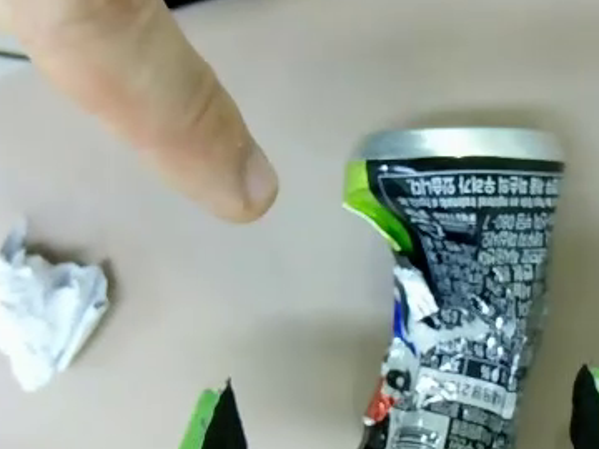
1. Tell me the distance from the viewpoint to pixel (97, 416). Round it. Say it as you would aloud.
twenty-two centimetres
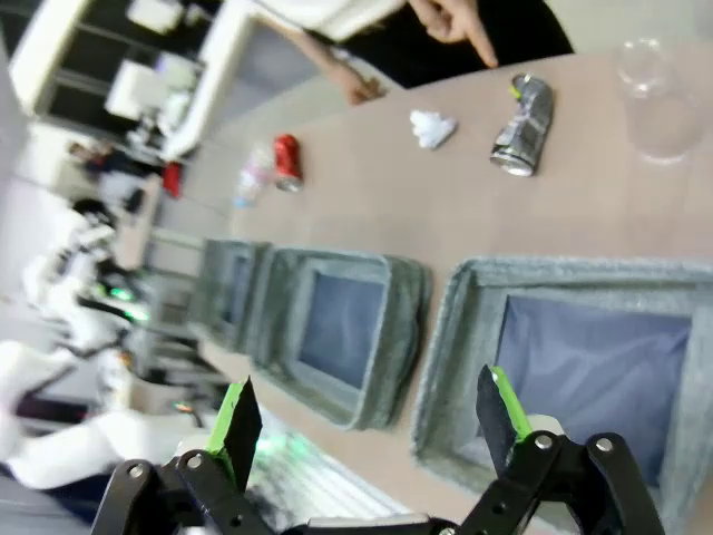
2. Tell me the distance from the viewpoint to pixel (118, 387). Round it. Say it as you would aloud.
two hundred twenty-one centimetres
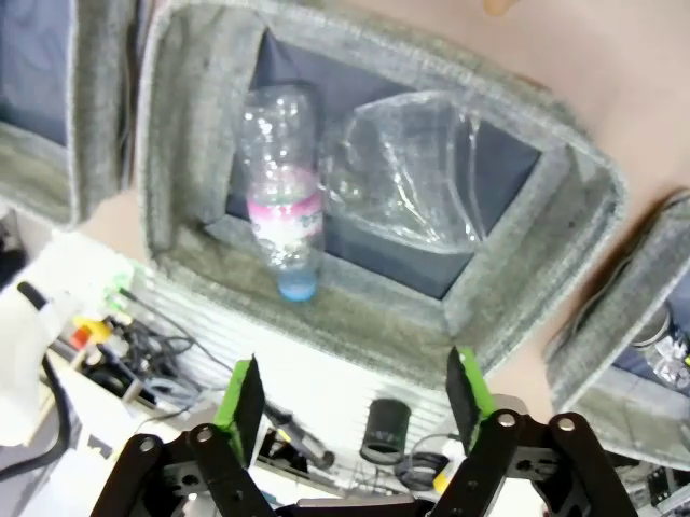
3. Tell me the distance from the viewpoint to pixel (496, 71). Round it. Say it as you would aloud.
twenty-two centimetres
